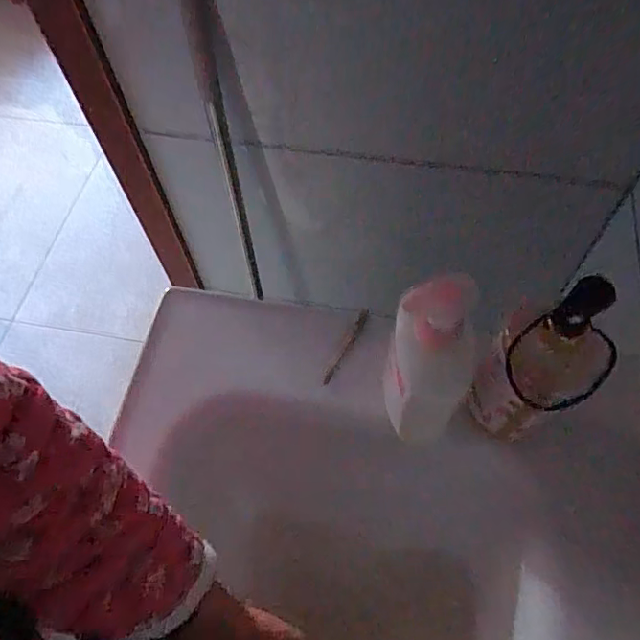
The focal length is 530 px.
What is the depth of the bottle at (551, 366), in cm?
37.9
